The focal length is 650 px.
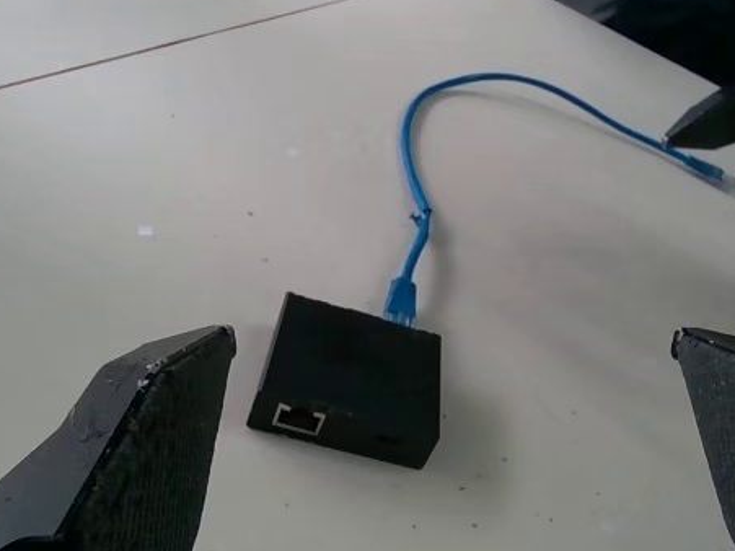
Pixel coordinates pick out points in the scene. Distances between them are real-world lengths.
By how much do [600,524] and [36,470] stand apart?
0.597ft

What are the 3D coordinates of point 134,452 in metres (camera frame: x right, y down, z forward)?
(-0.025, 0.019, 0.068)

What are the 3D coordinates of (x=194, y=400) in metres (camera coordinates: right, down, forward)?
(-0.023, 0.017, 0.086)

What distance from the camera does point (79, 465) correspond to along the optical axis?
0.06 metres

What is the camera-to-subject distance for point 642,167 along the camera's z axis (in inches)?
16.52

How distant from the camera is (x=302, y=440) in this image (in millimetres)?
192

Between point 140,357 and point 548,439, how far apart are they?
17.1 cm

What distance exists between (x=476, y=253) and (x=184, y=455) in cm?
22.3

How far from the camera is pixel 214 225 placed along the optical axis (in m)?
0.25

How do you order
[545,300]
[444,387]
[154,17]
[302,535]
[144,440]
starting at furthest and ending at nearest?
1. [154,17]
2. [545,300]
3. [444,387]
4. [302,535]
5. [144,440]

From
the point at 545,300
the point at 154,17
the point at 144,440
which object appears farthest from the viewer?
the point at 154,17

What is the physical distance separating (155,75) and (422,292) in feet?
0.57

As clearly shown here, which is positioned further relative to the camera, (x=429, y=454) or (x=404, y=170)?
(x=404, y=170)

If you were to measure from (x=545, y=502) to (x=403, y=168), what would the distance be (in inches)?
7.17

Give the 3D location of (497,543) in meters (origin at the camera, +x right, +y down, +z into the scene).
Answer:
(0.038, 0.079, 0.184)

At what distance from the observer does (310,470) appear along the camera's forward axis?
18.5 centimetres

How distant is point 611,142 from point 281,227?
27.1cm

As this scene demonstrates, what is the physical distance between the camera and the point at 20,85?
283 millimetres

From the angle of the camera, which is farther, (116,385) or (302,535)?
(302,535)

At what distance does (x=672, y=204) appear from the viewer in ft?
1.29

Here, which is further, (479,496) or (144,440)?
(479,496)

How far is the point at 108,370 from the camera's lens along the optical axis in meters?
0.08

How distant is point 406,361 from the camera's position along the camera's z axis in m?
0.20
